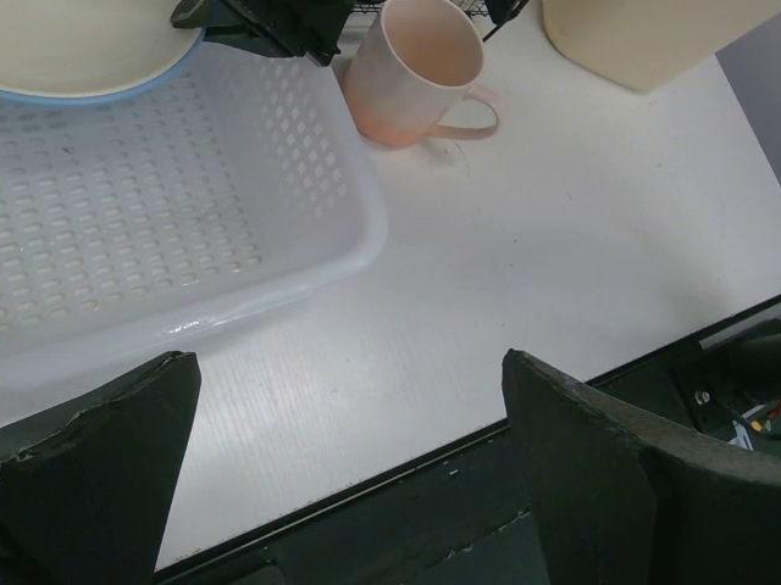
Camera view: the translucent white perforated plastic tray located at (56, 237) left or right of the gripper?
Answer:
left
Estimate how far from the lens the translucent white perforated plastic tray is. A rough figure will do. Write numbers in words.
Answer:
thirty-four centimetres
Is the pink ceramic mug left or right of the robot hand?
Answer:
right
